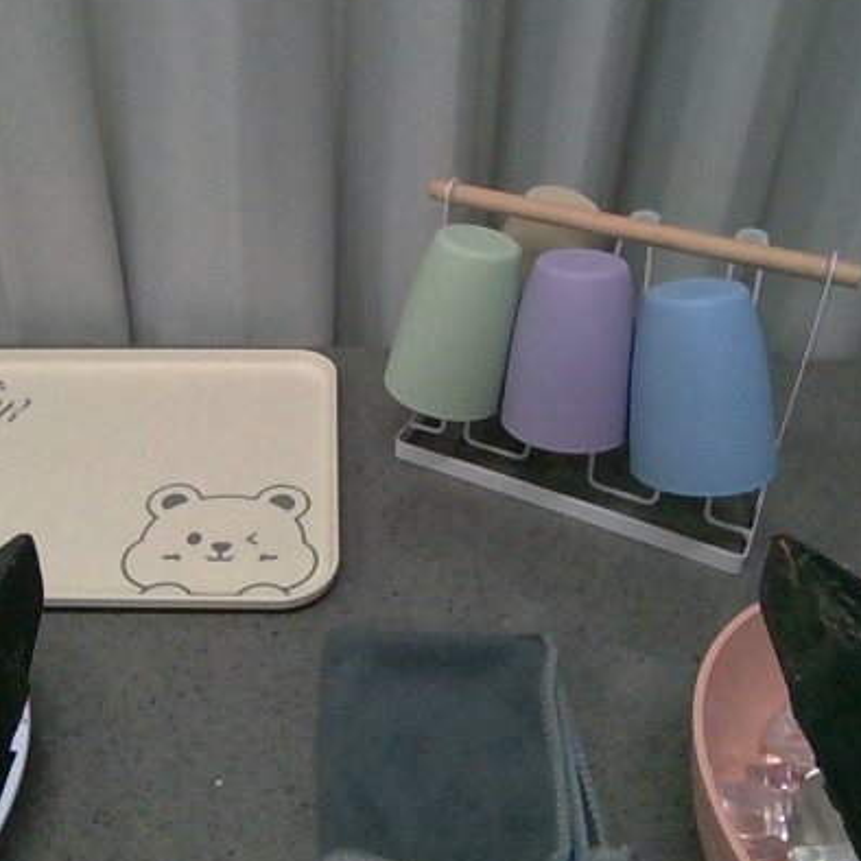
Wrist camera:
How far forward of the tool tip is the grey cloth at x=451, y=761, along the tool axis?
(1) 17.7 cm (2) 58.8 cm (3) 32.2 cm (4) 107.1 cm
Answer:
1
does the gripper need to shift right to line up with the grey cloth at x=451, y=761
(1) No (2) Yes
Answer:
2
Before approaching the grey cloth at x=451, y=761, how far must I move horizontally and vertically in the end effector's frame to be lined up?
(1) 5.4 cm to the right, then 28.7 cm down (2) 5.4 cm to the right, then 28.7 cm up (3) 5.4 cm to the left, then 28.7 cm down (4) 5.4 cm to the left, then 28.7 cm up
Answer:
1
